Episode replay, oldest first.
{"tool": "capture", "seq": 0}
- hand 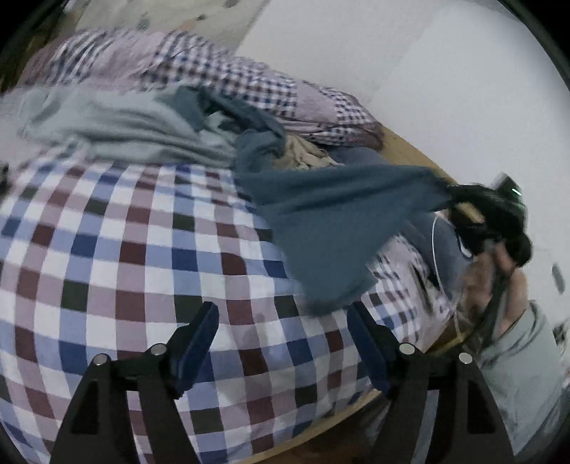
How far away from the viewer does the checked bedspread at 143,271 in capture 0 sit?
162 mm

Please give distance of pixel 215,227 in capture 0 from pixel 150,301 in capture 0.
113 mm

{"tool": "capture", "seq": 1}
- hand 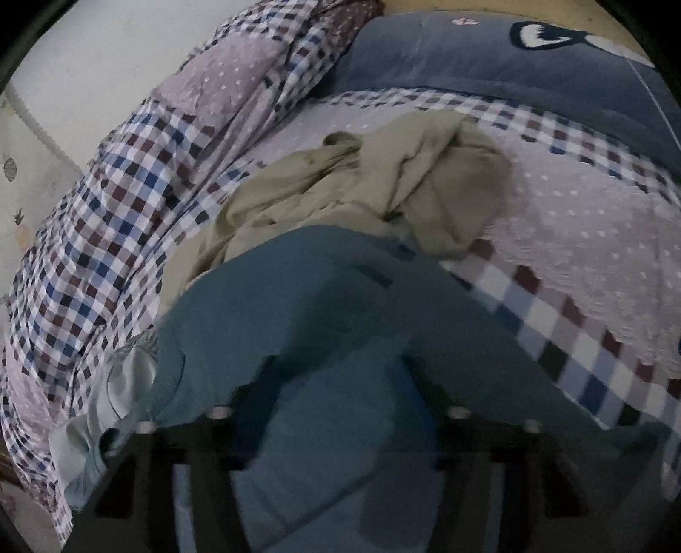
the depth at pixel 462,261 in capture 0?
568 mm

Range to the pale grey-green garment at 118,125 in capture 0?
239 mm

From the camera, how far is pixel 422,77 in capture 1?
376 mm

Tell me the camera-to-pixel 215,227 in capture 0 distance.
237 mm

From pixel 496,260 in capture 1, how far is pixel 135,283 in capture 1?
514 mm

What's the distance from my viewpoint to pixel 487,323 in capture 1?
139 mm

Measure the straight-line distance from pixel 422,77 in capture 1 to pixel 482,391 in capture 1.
569 mm

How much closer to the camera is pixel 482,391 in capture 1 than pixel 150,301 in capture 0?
37 mm

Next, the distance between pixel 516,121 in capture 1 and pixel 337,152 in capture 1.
311 mm

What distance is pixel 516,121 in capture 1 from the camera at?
266 mm

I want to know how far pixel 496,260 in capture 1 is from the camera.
182 mm

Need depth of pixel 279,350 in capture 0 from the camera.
188 mm

